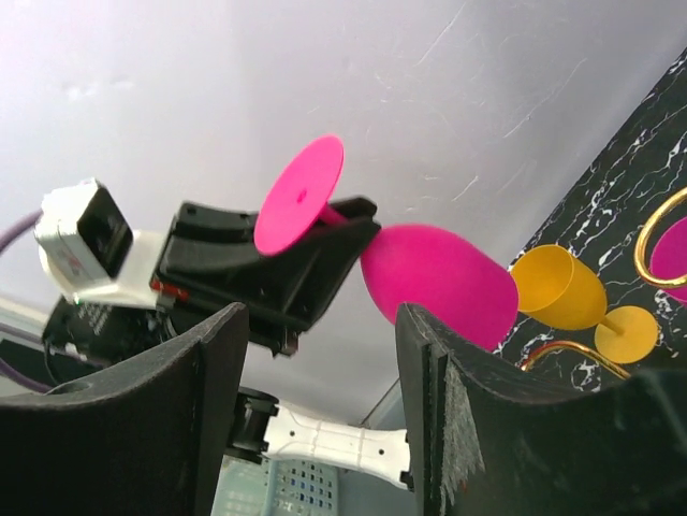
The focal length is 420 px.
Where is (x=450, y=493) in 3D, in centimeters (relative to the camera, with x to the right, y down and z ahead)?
(2.1, 4.5, 8.2)

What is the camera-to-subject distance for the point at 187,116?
605 mm

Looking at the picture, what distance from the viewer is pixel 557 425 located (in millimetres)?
46

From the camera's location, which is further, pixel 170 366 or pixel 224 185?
pixel 224 185

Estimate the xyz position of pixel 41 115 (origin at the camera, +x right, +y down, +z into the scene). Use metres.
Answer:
(-0.421, -0.203, 0.580)

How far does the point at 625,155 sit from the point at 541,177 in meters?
0.12

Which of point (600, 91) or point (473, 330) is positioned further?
point (600, 91)

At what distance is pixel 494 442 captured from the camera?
6.0 centimetres

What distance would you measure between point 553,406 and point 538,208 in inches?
30.21

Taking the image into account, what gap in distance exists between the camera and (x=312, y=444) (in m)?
0.55

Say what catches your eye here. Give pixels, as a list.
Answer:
- pink wine glass (436, 285)

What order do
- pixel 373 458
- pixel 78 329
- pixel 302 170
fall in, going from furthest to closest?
pixel 373 458 > pixel 78 329 > pixel 302 170

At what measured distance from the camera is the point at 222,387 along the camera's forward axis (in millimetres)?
112

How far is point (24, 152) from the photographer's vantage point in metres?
0.60

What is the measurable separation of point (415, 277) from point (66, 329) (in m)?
0.22

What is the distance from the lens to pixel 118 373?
8.1 centimetres

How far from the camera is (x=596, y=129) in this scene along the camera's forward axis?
68.9 cm

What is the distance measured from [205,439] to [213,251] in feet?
0.51
